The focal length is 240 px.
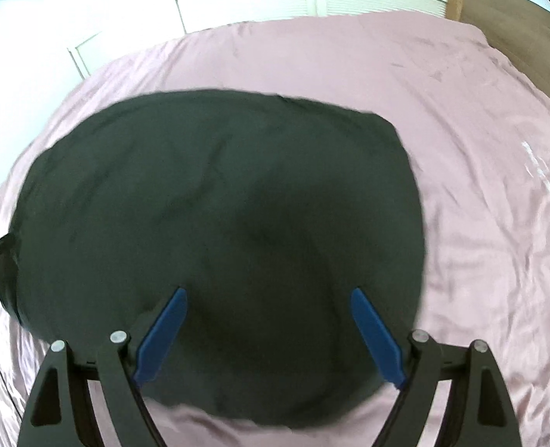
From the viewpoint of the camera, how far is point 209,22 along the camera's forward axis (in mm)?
862

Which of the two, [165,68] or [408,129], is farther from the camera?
[165,68]

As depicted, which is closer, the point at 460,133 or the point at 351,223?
the point at 351,223

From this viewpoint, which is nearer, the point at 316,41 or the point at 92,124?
the point at 92,124

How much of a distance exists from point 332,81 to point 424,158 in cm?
24.6

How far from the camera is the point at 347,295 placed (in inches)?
6.79

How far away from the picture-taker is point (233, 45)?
56.6 cm

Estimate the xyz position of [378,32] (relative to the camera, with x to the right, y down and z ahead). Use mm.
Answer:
(319, -579, 500)

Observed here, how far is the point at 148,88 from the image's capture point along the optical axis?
51.1 centimetres

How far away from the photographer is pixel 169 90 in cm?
48.2

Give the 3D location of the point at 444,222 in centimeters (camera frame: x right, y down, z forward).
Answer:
(21.2, -0.1, 24.3)

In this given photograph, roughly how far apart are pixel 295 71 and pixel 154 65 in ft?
1.699

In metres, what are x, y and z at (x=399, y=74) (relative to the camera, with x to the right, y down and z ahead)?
(0.281, -0.334, 0.405)

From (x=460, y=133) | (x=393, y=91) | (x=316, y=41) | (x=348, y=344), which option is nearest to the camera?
(x=348, y=344)

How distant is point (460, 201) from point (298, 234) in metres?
0.245

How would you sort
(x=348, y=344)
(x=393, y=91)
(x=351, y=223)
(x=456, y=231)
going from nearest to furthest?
1. (x=348, y=344)
2. (x=351, y=223)
3. (x=456, y=231)
4. (x=393, y=91)

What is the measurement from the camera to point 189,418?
17.1 centimetres

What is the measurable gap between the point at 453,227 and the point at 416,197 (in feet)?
0.279

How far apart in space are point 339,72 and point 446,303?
18.45 inches

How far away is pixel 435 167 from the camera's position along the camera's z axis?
0.921ft

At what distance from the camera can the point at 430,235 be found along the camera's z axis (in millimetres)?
239

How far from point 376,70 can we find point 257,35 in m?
0.414

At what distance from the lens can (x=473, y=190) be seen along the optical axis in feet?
0.826
